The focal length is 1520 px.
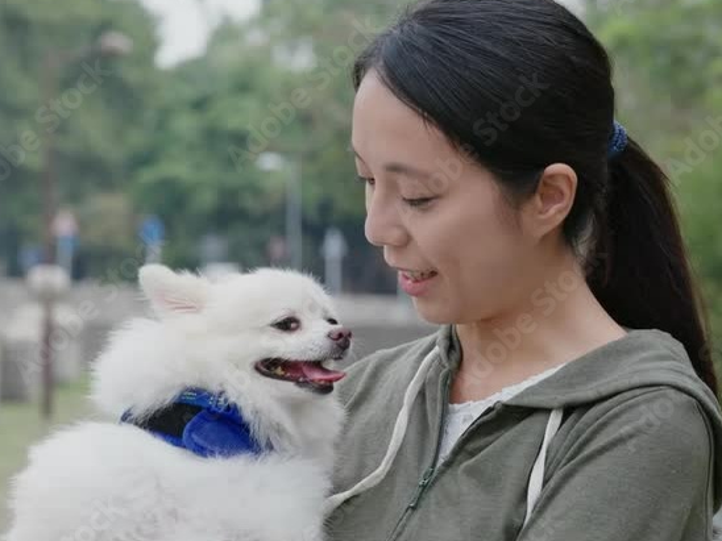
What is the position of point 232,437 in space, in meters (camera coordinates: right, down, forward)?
(-0.26, 0.33, 3.03)

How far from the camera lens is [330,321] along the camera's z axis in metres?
3.25

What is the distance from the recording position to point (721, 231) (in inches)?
773

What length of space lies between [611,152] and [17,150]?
54.0 m

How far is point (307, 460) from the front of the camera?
10.0 feet

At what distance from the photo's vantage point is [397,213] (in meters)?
2.57

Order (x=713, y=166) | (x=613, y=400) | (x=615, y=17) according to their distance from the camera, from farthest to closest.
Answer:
(x=615, y=17) → (x=713, y=166) → (x=613, y=400)

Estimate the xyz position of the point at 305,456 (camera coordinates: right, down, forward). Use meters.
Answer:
(-0.11, 0.38, 3.08)

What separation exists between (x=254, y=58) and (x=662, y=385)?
195 feet

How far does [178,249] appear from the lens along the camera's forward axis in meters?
64.9

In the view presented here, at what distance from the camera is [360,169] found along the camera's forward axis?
104 inches

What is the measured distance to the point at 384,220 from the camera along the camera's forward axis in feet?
8.47

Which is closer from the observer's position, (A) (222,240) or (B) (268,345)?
(B) (268,345)

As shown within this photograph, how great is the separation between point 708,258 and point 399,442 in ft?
57.9

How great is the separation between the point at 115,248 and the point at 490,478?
6250 centimetres

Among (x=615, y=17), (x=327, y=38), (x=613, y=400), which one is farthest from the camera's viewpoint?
(x=327, y=38)

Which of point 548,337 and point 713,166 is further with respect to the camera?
point 713,166

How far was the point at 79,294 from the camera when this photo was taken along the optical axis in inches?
1821

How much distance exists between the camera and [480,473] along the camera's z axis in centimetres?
257

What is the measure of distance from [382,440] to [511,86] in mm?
801

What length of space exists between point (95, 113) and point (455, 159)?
60.8m

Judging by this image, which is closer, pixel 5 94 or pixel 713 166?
pixel 713 166

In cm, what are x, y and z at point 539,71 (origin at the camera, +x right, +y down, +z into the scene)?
(30, -33, 252)
